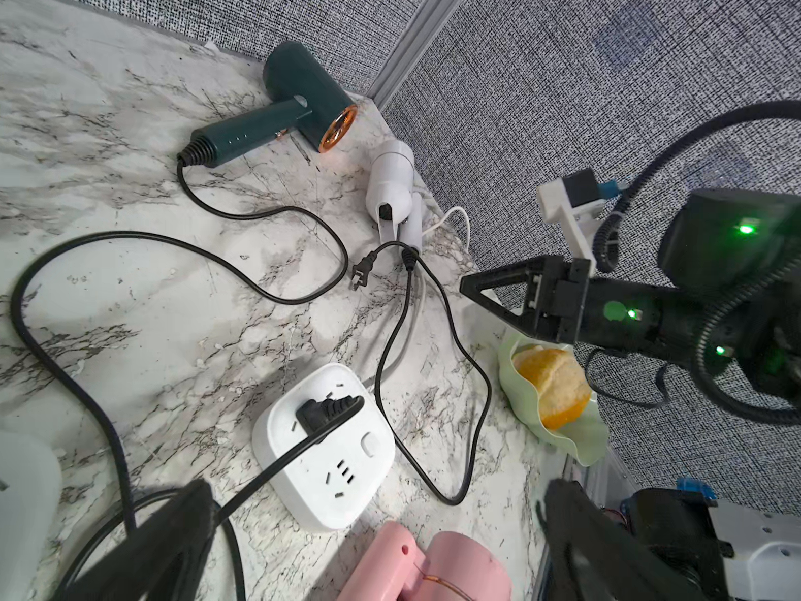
If this photo were flipped vertically, would the copper-ringed teal blow dryer at (312,106) appear on the left or right side of the gripper?
Answer:
Left
Does reaching the copper-ringed teal blow dryer at (312,106) with the camera take a longer move than reaching the black plug at (316,413)?
Answer:
Yes
If a grayscale depth render shows close things white and distant things black, which would be whiter, the black plug at (316,413) or the copper-ringed teal blow dryer at (312,106)?
Answer:
The black plug
